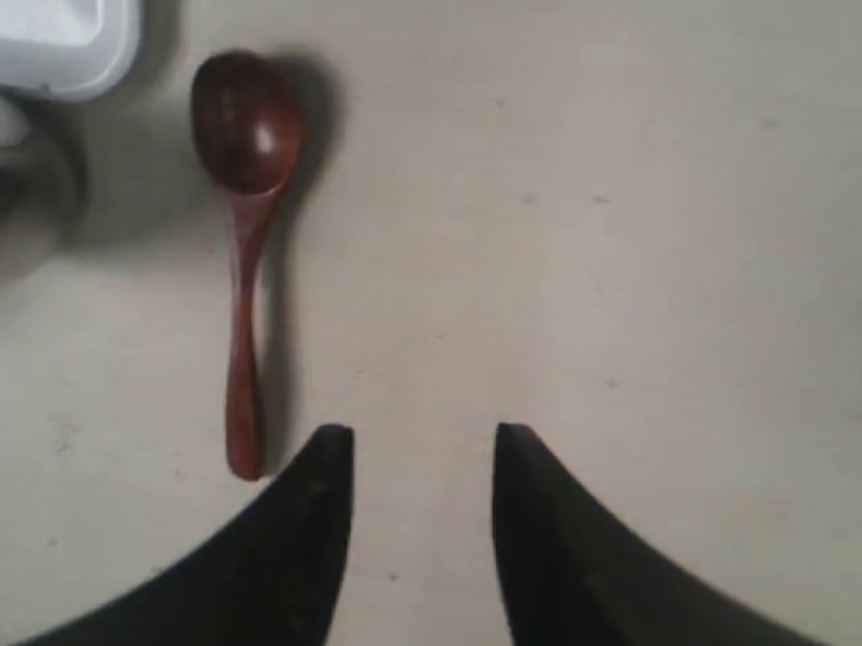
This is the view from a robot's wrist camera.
which side of the image does the spoon seen at column 247, row 120 need to move toward to line up with the gripper? right
left or right: which way does the spoon seen at column 247, row 120 go to reach the white tray seen at column 68, row 50? left
